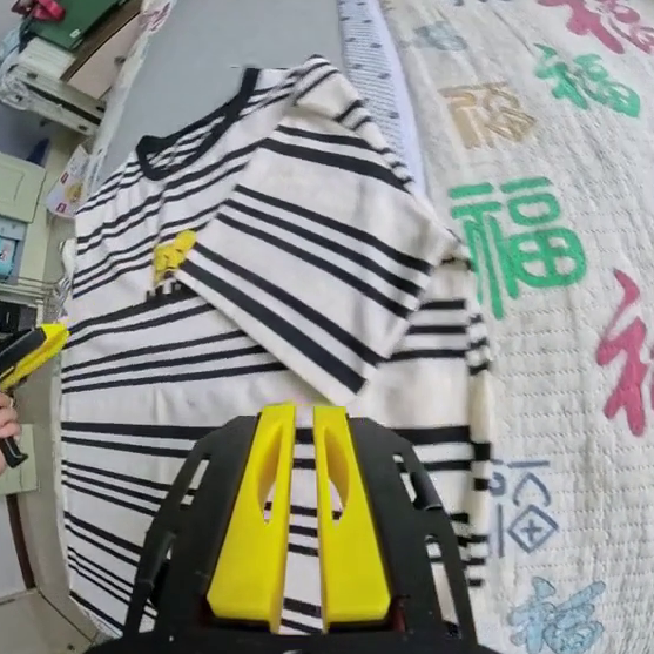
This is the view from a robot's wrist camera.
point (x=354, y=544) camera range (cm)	6.2
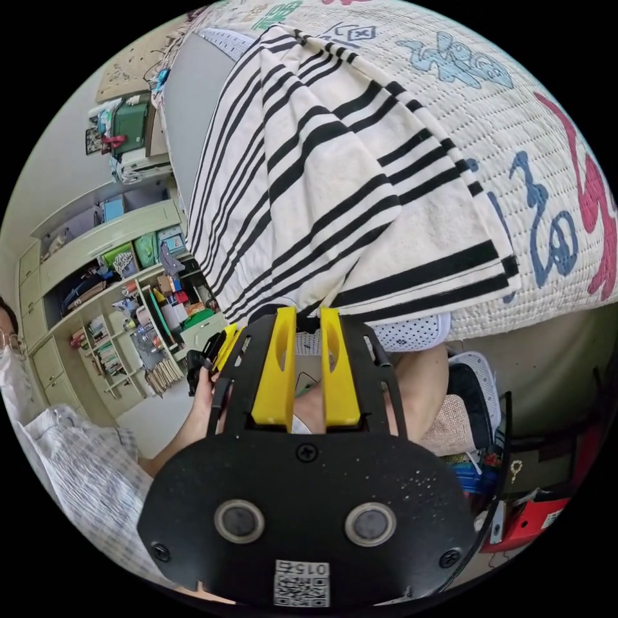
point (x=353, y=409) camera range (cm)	6.2
